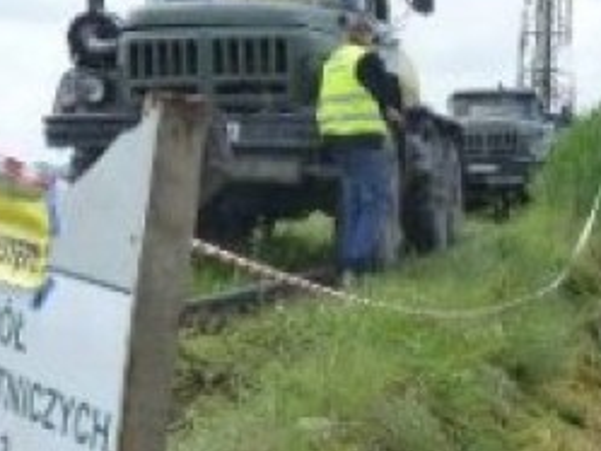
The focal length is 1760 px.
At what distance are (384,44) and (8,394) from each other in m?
10.3

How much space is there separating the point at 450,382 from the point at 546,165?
14.1 metres

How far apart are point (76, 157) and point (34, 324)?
30.3ft

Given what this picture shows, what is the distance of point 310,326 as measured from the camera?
8203mm

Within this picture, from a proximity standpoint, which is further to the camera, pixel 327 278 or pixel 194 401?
pixel 327 278

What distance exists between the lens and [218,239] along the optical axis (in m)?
14.3

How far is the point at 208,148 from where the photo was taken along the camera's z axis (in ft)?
8.78

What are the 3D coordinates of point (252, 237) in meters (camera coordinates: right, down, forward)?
(-0.40, 0.10, 14.79)

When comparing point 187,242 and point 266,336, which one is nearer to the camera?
point 187,242

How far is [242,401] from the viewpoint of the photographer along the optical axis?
6379 millimetres

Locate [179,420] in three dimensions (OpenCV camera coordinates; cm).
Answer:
(-42, 69, 629)

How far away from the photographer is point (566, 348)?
29.2ft

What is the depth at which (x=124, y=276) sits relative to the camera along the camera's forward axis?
8.14 ft

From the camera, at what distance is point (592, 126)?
2073 centimetres

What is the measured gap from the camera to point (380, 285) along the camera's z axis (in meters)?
10.6

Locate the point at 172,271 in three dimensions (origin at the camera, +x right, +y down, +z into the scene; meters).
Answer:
(-0.18, 0.06, 2.48)

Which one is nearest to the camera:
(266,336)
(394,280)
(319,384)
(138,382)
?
(138,382)

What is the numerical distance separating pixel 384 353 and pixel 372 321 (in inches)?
28.5

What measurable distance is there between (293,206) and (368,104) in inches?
102

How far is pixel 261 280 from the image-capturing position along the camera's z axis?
11.2 m

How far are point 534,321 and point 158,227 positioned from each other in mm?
6948

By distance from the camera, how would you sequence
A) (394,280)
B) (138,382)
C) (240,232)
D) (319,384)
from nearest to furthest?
(138,382) < (319,384) < (394,280) < (240,232)
